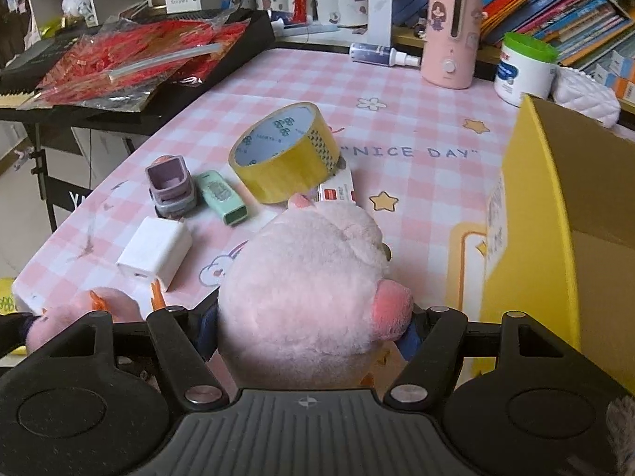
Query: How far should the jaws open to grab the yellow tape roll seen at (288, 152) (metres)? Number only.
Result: 0.088
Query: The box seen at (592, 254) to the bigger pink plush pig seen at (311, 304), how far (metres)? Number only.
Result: 0.318
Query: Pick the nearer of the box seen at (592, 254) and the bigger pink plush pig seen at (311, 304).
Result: bigger pink plush pig
